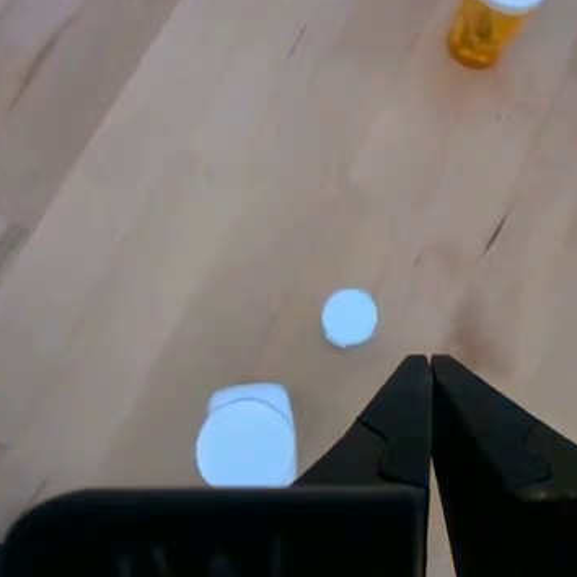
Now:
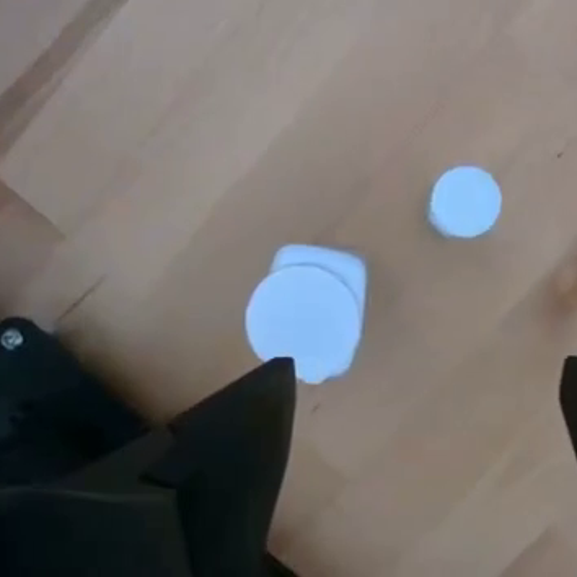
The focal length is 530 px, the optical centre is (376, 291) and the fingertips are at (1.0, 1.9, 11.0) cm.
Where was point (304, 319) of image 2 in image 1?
[246, 444]
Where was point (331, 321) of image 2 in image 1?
[268, 439]
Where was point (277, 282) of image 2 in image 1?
[216, 422]
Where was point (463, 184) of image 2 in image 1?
[345, 305]
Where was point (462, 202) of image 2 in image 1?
[348, 318]
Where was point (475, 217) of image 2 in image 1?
[360, 326]
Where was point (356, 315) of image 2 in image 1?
[288, 428]
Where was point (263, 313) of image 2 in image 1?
[210, 450]
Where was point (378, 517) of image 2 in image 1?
out of view
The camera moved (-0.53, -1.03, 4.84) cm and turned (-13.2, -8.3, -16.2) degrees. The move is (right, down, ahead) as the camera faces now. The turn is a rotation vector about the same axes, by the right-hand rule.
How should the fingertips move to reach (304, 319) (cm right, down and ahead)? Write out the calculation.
Same point in image 1: (246, 444)
Lens distortion: small
With the camera's turn undone = (246, 444) rotated by (13.2, 8.3, 16.2) degrees = (309, 288)
Parallax in y = 288 − 319 = -31 px
Pixels from centre = 288 − 291 = -3 px
Depth = (focal length × move down − pixels from centre × move ahead) / parallax = (530 × (-1.03) − (-3) × 4.84) / (-31) = (-545.9 − (-14.52)) / (-31) = -531.38 / (-31) = 17.1 cm
Right of the camera = (x − centre x) × depth / focal length = (304 − 376) × 17.1 / 530 = -2.3 cm
Down from the camera = (y − centre y) × depth / focal length = (319 − 291) × 17.1 / 530 = 0.9 cm
Offset = (right, down, depth) − fingertips = (-2.3, 0.9, 17.1) − (1.0, 1.9, 11.0) = (-3.3, -1.0, 6.1) cm
Would closing now pinch that exact spot? no
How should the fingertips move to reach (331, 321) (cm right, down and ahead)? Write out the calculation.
Same point in image 1: (268, 439)
Lens distortion: small
With the camera's turn undone = (268, 439) rotated by (13.2, 8.3, 16.2) degrees = (329, 290)
Parallax in y = 290 − 321 = -31 px
Pixels from centre = 290 − 291 = -1 px
Depth = (focal length × move down − pixels from centre × move ahead) / parallax = (530 × (-1.03) − (-1) × 4.84) / (-31) = (-545.9 − (-4.84)) / (-31) = -541.06 / (-31) = 17.5 cm
Right of the camera = (x − centre x) × depth / focal length = (331 − 376) × 17.5 / 530 = -1.5 cm
Down from the camera = (y − centre y) × depth / focal length = (321 − 291) × 17.5 / 530 = 1.0 cm
Offset = (right, down, depth) − fingertips = (-1.5, 1.0, 17.5) − (1.0, 1.9, 11.0) = (-2.5, -0.9, 6.5) cm
Would closing now pinch that exact spot? no
